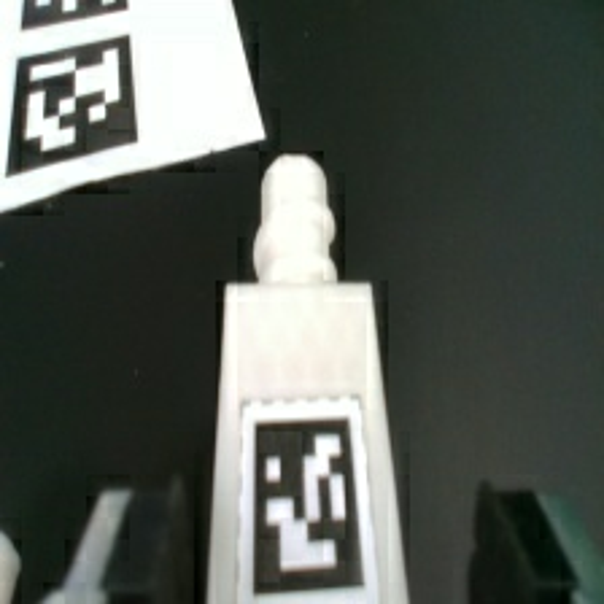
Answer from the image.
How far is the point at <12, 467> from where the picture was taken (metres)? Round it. 0.12 metres
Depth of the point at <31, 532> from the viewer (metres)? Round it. 0.11 metres
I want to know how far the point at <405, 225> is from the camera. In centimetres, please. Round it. 16 centimetres
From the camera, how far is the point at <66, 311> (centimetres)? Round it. 14 centimetres
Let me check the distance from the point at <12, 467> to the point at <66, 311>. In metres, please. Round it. 0.03 metres
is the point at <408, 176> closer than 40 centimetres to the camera yes
